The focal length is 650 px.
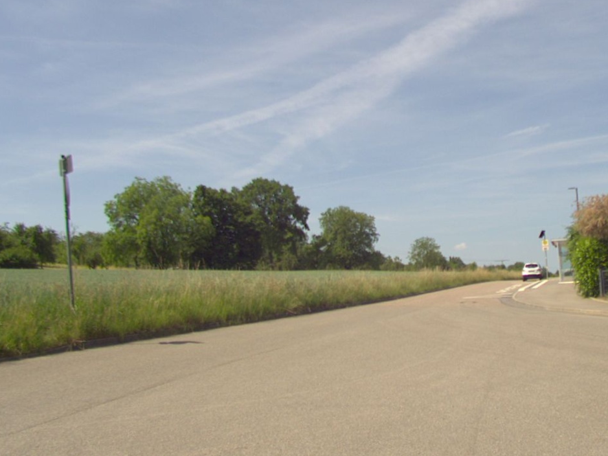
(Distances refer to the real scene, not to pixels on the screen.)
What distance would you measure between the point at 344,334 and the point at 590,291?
47.0ft

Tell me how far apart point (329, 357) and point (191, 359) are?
7.58 ft

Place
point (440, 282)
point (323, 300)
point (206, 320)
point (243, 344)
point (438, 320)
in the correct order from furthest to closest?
1. point (440, 282)
2. point (323, 300)
3. point (438, 320)
4. point (206, 320)
5. point (243, 344)

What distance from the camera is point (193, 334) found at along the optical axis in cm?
1579

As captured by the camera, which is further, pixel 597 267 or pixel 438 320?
pixel 597 267

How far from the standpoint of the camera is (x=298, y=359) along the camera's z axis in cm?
1070

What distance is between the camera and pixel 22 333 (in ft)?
38.6

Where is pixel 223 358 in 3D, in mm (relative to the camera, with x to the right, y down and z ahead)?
(-1326, 2166, 11204)

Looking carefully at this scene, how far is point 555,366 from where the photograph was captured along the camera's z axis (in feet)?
30.8

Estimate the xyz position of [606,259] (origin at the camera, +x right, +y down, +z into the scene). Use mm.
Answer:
(12109, 1204, 24528)

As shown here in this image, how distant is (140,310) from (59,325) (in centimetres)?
229

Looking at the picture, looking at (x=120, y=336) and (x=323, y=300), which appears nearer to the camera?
(x=120, y=336)

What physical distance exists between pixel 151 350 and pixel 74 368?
2408 millimetres

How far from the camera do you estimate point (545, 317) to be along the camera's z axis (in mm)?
20374

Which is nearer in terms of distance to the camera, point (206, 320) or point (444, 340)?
point (444, 340)

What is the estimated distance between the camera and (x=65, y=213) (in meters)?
13.2

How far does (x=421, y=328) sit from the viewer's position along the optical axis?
1639cm

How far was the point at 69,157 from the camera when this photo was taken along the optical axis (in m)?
13.1

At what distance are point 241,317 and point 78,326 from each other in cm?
606

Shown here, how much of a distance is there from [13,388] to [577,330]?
12.3 metres

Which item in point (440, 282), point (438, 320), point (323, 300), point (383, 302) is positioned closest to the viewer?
point (438, 320)

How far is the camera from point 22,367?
10.6 m

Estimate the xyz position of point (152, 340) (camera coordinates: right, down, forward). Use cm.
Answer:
(-319, 236, 1439)
